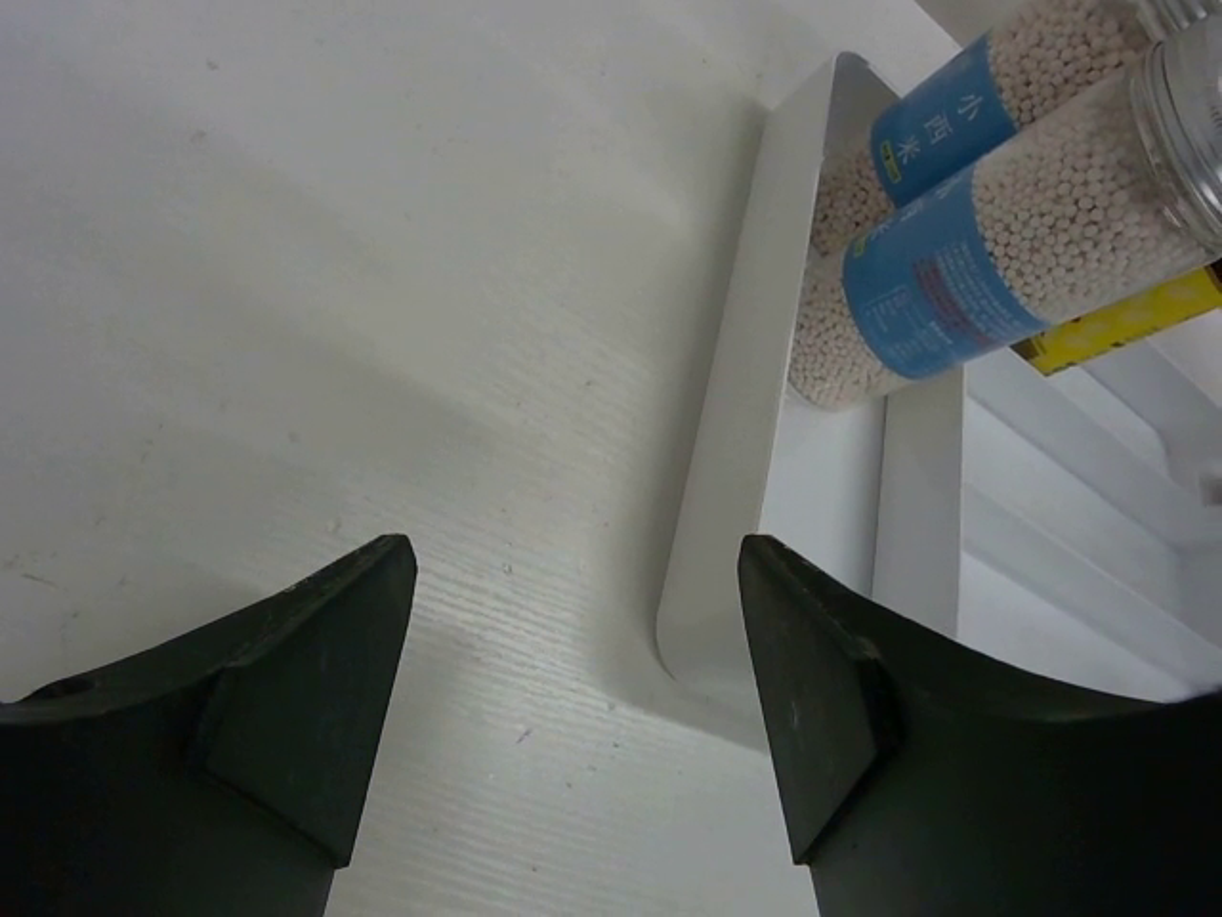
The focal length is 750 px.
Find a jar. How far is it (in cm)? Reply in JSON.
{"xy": [1096, 205], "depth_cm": 19.7}
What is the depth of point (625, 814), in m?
0.211
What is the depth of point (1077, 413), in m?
0.355
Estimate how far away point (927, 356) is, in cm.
25.3
